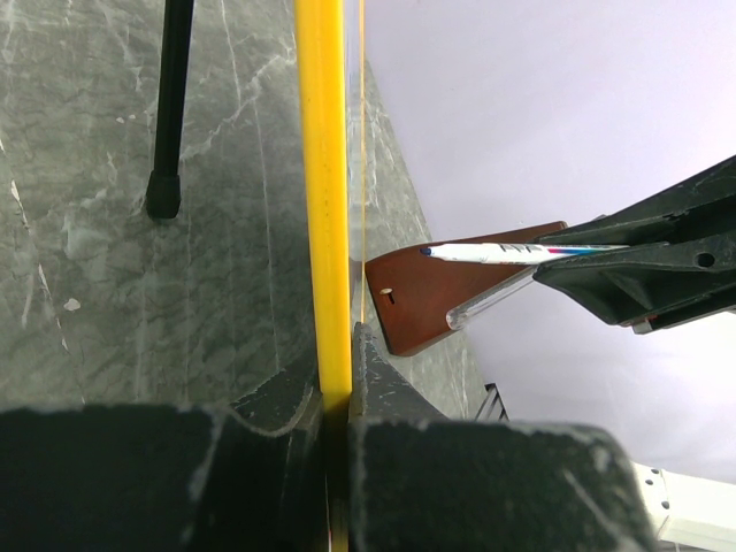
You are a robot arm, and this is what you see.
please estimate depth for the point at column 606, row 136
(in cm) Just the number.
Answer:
65.0
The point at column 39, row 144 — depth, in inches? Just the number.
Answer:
8.6
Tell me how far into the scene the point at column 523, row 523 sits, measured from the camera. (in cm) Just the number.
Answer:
2.9
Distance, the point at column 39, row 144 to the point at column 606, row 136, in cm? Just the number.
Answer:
68.4
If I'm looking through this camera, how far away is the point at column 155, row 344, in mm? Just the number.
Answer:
238
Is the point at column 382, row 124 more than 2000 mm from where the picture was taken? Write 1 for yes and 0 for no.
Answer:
0
